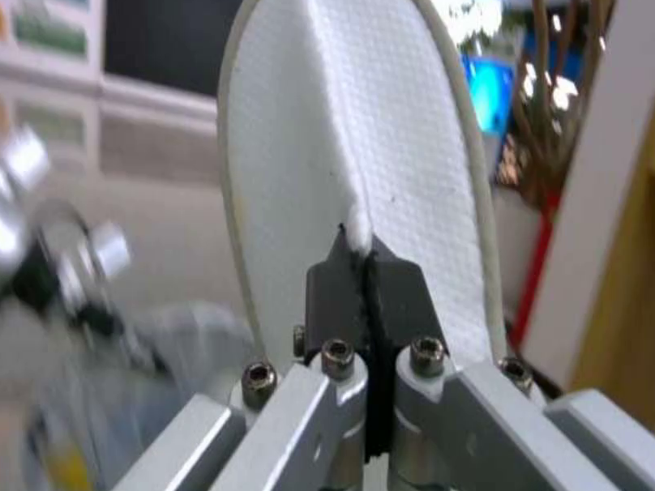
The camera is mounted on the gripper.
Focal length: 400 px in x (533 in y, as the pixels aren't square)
Going straight from the surface at (291, 289) to the surface at (538, 318) covers 1644 mm.
The camera sees the surface at (644, 339) at a depth of 851 mm.
The actual distance between the surface at (637, 104) and the surface at (603, 110) is close to 106 mm.
From where the picture was taken, the surface at (613, 262) is about 769 mm away.
Measured from the camera, the surface at (291, 289) is 171 mm away.
